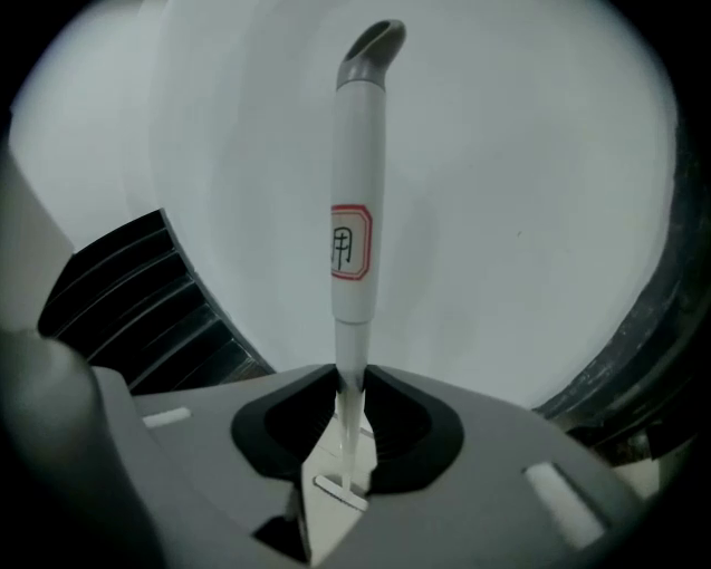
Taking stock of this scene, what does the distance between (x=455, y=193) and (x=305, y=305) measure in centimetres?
26.4

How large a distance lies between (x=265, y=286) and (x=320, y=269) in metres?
0.179

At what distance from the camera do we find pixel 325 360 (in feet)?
1.114

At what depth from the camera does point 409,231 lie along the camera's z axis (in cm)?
15.6

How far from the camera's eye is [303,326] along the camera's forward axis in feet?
1.047

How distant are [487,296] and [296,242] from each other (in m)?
0.246

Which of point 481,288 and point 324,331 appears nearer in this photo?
point 481,288

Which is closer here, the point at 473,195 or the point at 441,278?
the point at 473,195

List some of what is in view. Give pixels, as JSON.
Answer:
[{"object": "upright white broom handle", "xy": [356, 222]}]

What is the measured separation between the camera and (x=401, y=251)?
168 mm

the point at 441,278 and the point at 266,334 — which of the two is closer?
the point at 441,278

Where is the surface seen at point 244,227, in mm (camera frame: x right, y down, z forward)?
(-218, -114, 290)

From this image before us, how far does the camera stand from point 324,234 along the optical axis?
0.206m

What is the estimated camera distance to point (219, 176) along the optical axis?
10.74 inches

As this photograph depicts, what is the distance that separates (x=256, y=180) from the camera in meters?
0.225

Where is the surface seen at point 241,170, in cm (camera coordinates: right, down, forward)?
(-20.2, -20.3, 23.1)

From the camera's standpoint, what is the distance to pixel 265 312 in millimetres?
390
